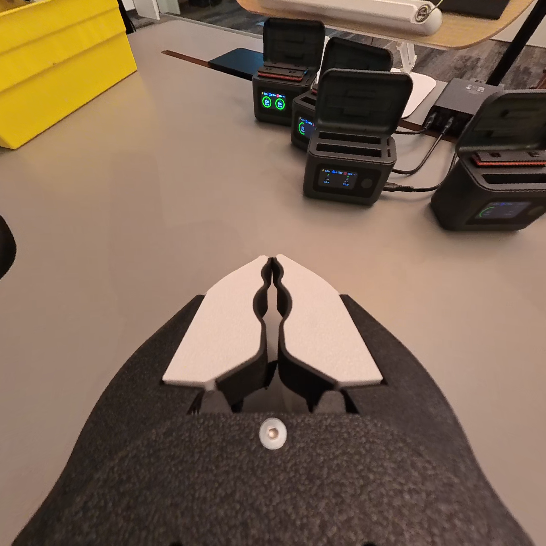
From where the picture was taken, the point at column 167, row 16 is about 307.5 centimetres away.
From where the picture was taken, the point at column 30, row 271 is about 19.8 centimetres away.
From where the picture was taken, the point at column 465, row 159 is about 19.1 centimetres away.
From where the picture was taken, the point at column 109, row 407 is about 5.8 centimetres away.
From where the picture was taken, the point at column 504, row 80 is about 193.2 centimetres away.
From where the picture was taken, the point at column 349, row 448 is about 4.7 centimetres away.
